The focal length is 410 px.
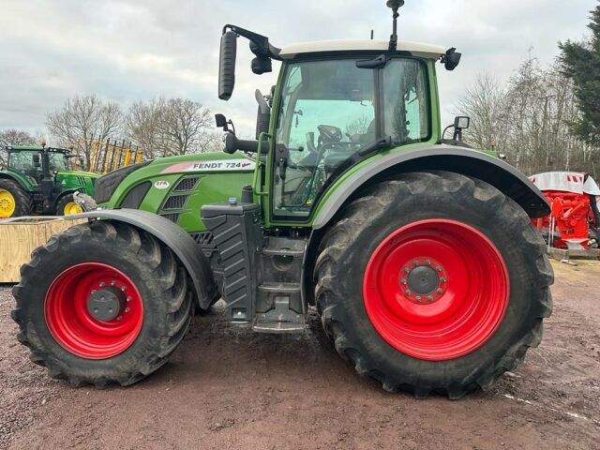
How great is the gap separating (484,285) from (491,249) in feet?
1.01

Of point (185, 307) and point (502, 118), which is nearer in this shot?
point (185, 307)

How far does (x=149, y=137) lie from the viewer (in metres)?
34.2

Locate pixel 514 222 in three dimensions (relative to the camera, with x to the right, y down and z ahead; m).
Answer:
(1.37, -0.01, 2.64)

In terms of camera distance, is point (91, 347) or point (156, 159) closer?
point (91, 347)

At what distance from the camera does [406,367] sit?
8.89 ft

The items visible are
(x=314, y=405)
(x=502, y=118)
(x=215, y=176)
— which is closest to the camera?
(x=314, y=405)

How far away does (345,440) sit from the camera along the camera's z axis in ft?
7.72

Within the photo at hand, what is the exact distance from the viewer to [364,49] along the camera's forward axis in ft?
9.75

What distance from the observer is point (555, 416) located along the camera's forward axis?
8.48 ft

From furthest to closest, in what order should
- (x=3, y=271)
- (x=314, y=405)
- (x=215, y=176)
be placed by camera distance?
(x=3, y=271) > (x=215, y=176) > (x=314, y=405)

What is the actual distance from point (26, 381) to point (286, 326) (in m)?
1.99

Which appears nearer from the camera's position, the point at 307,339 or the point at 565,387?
the point at 565,387

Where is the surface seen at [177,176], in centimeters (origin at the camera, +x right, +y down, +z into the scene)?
(-113, -45, 383)

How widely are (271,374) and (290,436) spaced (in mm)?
796

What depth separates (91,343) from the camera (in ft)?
10.1

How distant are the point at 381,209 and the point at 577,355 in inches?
97.8

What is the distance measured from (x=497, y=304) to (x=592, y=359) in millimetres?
1582

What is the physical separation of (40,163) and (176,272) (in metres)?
13.1

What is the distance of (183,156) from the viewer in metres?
3.86

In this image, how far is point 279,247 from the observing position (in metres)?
3.15

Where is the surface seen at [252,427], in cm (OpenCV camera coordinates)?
(-28, 121, 247)

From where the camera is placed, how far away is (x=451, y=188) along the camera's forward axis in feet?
8.70
